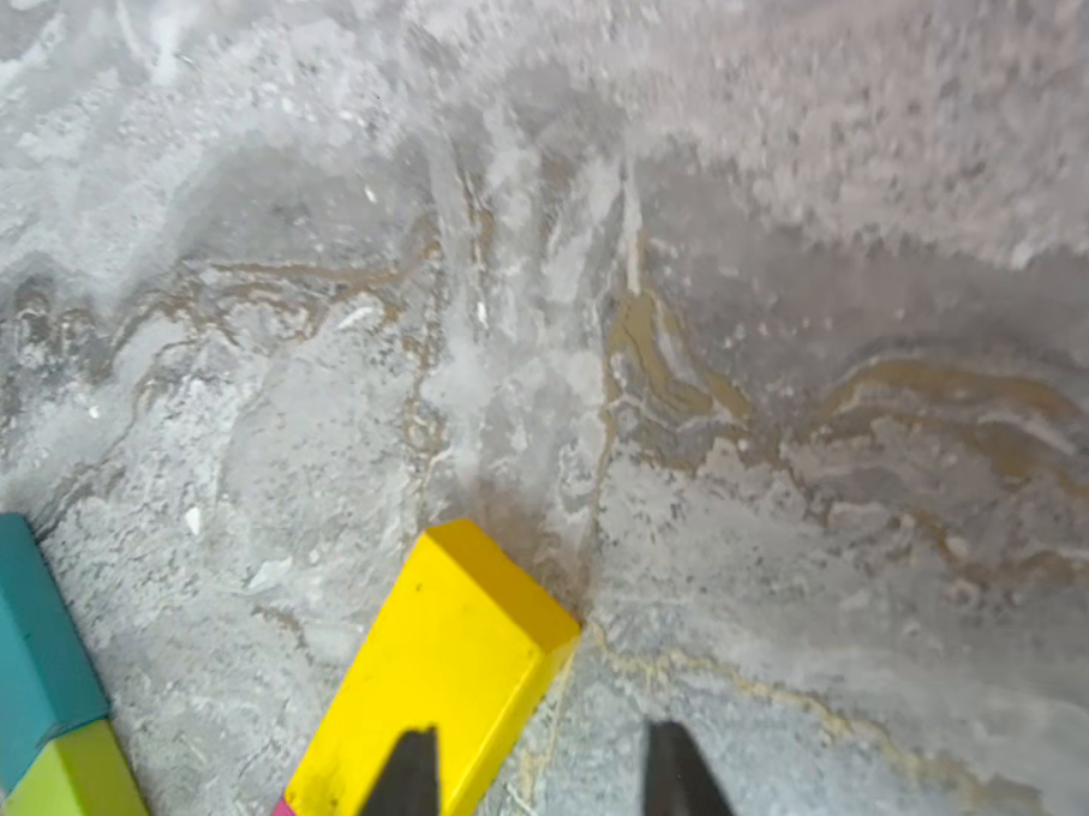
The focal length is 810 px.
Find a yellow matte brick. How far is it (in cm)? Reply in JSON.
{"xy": [468, 639], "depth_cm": 13.9}
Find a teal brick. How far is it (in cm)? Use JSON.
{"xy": [21, 659], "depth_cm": 20.0}
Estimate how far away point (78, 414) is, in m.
0.22
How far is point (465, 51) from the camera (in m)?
0.16
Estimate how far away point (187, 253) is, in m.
0.20
